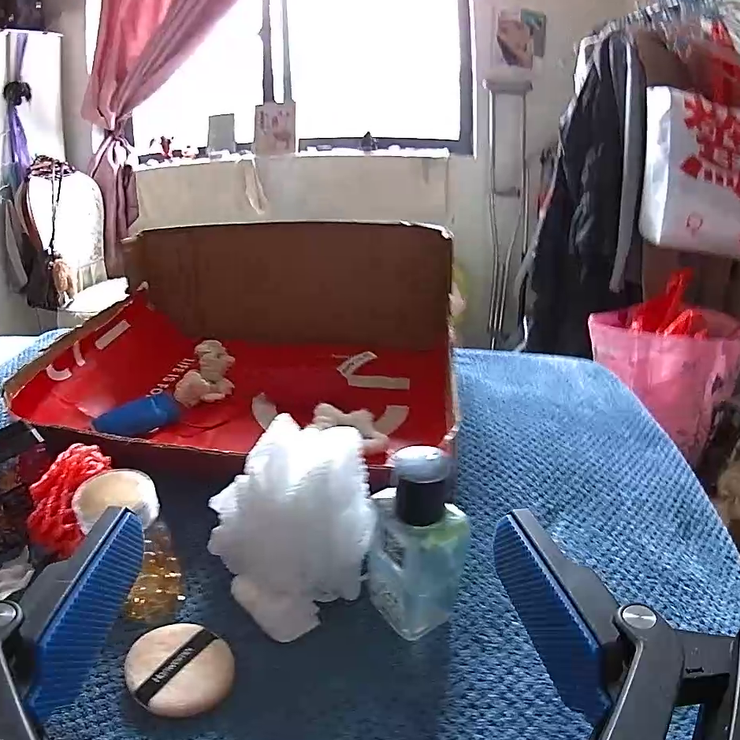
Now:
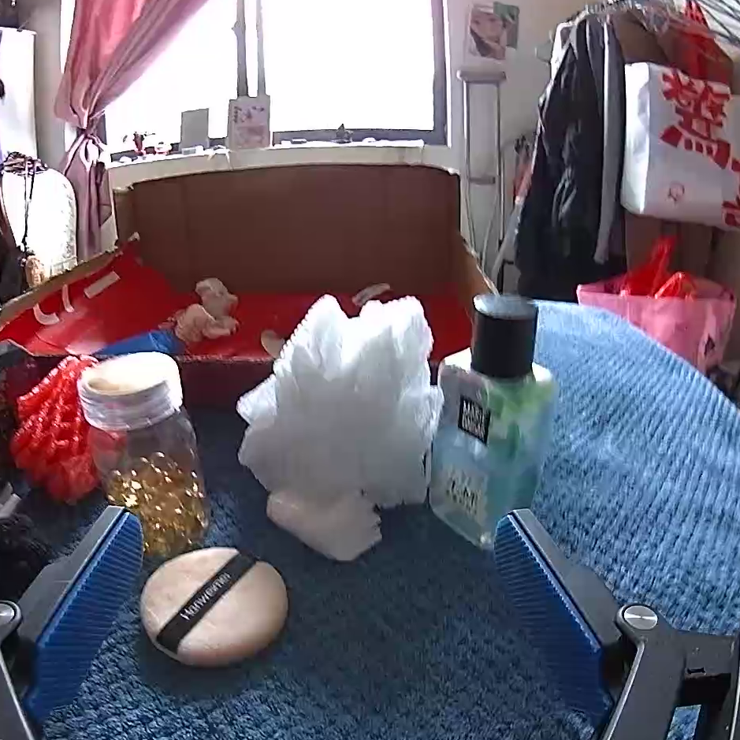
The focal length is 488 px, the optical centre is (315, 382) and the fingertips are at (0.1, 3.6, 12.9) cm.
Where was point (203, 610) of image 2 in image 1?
[170, 676]
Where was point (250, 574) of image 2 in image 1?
[208, 649]
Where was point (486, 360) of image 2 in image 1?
[404, 511]
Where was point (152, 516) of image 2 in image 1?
[137, 595]
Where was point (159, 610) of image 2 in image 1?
[137, 672]
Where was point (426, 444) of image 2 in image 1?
[362, 553]
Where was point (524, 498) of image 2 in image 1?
[442, 605]
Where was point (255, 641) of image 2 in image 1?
[206, 703]
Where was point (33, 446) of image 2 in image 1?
[43, 528]
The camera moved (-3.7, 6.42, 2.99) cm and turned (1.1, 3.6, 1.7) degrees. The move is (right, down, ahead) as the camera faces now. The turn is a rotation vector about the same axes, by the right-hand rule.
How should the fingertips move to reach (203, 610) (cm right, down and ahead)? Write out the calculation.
Same point in image 1: (170, 676)
Lens distortion: too large to triangulate
Estimated depth ≈ 15.6 cm
Right of the camera ≈ -3.9 cm
Down from the camera ≈ 8.1 cm
Offset = (right, down, depth) − fingertips = (-3.9, 8.1, 15.6) − (0.1, 3.6, 12.9) = (-4.0, 4.5, 2.7) cm
Is that point where the fingertips would close? no
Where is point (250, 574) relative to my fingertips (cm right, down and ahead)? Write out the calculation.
Same point in image 1: (208, 649)
Lens distortion: too large to triangulate
Estimated depth ≈ 17.4 cm
Right of the camera ≈ -2.5 cm
Down from the camera ≈ 7.3 cm
Offset = (right, down, depth) − fingertips = (-2.5, 7.3, 17.4) − (0.1, 3.6, 12.9) = (-2.6, 3.7, 4.5) cm
Is that point where the fingertips would close? no
